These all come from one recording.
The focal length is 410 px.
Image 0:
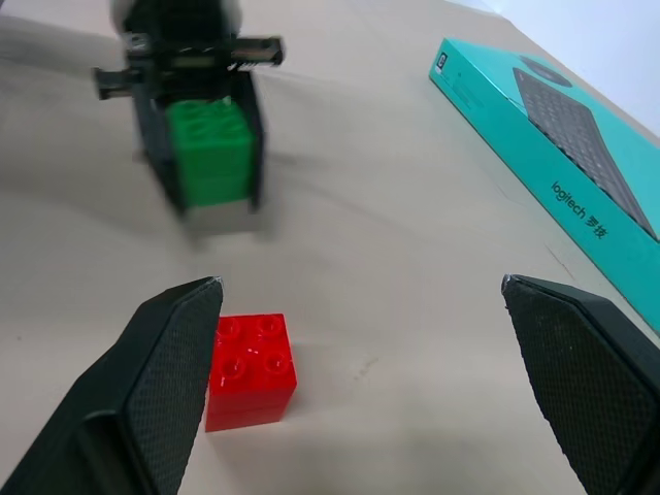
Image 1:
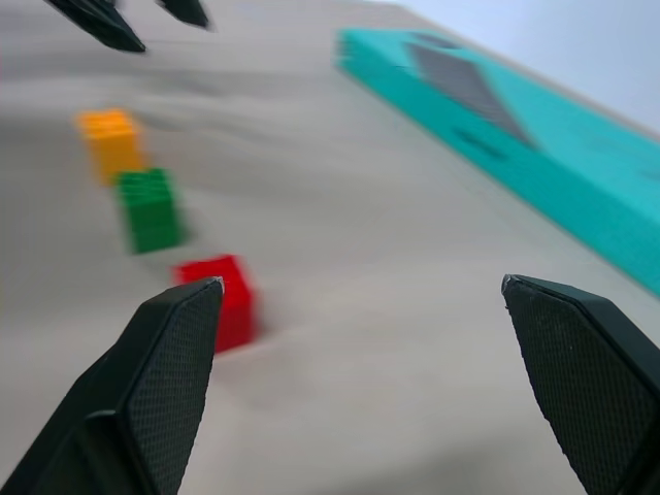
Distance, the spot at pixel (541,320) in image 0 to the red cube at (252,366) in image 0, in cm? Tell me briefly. Best guess: 8.6 cm.
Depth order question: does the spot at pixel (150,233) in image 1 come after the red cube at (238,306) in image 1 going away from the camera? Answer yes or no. Yes.
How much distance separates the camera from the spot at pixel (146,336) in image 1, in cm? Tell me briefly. I'd estimate 6.6 cm.
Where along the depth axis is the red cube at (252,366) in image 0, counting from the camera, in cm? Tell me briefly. It's 13.1 cm away.
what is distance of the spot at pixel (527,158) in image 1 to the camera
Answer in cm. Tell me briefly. The camera is 30.1 cm from the spot at pixel (527,158) in image 1.
